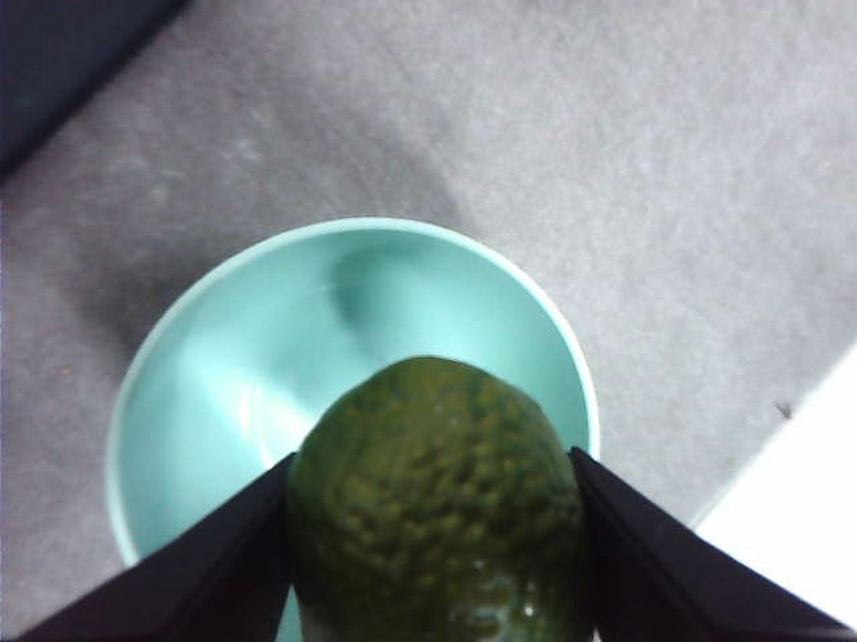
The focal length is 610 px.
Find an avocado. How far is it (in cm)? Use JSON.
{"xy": [435, 508], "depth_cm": 8.4}
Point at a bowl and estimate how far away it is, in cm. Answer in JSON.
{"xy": [328, 301], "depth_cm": 19.2}
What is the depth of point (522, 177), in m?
0.208
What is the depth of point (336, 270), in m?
0.185
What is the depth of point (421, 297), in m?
0.194
